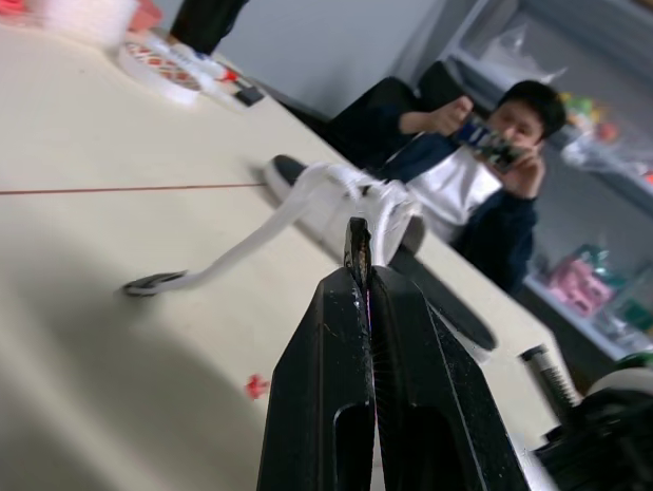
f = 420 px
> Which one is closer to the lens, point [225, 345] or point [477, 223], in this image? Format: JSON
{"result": "point [225, 345]"}
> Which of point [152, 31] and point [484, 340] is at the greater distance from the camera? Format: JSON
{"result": "point [152, 31]"}
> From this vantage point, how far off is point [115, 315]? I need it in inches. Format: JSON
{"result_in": 6.7}
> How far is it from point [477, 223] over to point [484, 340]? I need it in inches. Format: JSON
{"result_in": 29.3}
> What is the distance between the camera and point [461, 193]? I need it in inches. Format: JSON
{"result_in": 43.7}
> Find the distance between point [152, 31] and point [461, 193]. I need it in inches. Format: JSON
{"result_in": 32.8}
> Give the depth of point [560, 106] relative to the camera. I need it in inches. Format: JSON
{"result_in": 42.1}
